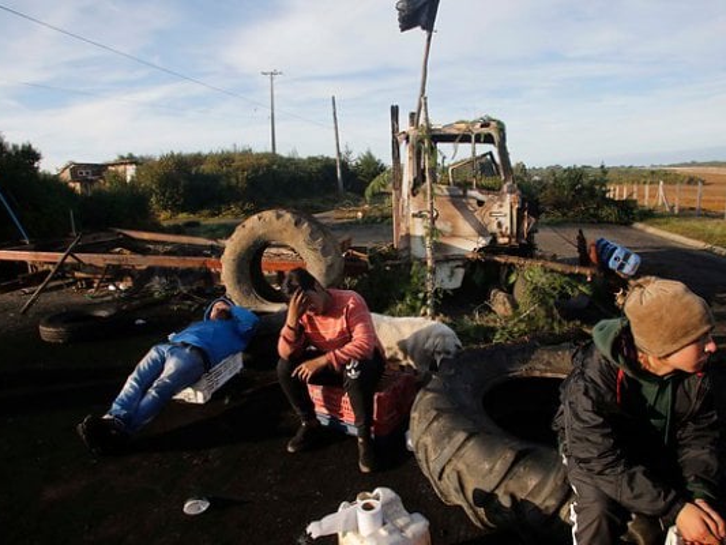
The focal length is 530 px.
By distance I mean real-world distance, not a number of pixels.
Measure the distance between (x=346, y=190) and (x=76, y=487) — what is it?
33.3 m

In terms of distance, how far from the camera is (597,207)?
17.5m

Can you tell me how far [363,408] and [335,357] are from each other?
0.34 metres

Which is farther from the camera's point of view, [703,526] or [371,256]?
[371,256]

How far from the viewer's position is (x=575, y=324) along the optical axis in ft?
16.6

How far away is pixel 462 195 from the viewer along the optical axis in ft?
21.7

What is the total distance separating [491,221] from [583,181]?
13.4m

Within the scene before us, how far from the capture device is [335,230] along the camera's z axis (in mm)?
17543

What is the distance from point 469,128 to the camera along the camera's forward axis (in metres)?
6.72

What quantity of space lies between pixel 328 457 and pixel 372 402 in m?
0.47

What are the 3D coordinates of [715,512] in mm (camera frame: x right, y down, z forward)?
(1169, 797, 1787)

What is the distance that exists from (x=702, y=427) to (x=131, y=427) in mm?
3182

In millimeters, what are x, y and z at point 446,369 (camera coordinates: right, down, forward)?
(504, 592, 3227)

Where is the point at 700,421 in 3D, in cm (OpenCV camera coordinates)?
(130, 57, 207)

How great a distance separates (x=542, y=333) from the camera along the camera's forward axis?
464 cm

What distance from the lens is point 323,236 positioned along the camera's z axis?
553 cm

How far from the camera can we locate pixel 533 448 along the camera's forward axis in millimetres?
2421

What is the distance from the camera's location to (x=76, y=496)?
2970 millimetres

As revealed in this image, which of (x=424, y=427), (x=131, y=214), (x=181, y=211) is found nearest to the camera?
(x=424, y=427)

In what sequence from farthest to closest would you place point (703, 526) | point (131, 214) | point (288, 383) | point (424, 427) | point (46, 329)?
1. point (131, 214)
2. point (46, 329)
3. point (288, 383)
4. point (424, 427)
5. point (703, 526)

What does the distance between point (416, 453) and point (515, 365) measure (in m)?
0.97

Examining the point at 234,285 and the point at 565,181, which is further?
the point at 565,181

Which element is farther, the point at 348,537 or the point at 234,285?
the point at 234,285
